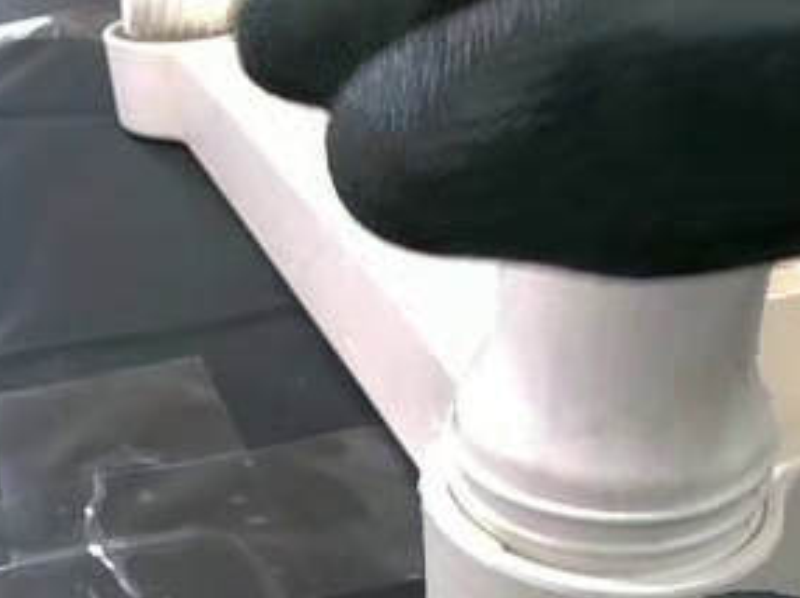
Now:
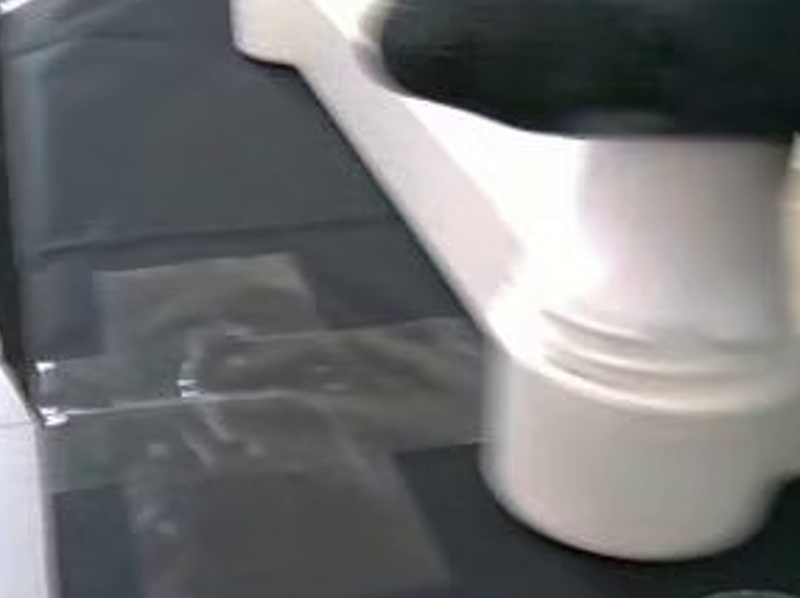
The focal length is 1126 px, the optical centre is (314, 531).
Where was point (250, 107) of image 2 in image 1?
[141, 189]
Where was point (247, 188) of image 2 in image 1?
[151, 283]
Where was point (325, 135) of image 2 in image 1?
[232, 214]
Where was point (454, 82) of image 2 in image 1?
moved
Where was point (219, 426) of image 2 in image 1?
[129, 580]
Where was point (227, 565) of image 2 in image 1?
out of view
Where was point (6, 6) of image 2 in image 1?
out of view
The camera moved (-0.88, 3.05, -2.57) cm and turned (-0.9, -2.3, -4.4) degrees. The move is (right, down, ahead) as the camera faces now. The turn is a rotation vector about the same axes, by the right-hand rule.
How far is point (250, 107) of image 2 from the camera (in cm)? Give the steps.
Same point in image 1: (141, 189)
Lens distortion: small
With the camera's turn undone = (141, 189) rotated by (0.9, 2.3, 4.4) degrees = (214, 161)
Parallax in y = 161 − 107 = 54 px
Pixels from centre = 161 − 531 = -370 px
Depth = (focal length × move down − pixels from centre × move ahead) ÷ parallax = (1126 × 3.05 − (-370) × (-2.57)) ÷ 54 = (3434.3 − 950.9) ÷ 54 = 2483.4 ÷ 54 = 46.0 cm
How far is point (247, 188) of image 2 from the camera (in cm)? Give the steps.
Same point in image 1: (151, 283)
Lens distortion: small
With the camera's turn undone = (151, 283) rotated by (0.9, 2.3, 4.4) degrees = (216, 256)
Parallax in y = 256 − 188 = 68 px
Pixels from centre = 256 − 531 = -275 px
Depth = (focal length × move down − pixels from centre × move ahead) ÷ parallax = (1126 × 3.05 − (-275) × (-2.57)) ÷ 68 = (3434.3 − 706.75) ÷ 68 = 2727.55 ÷ 68 = 40.1 cm
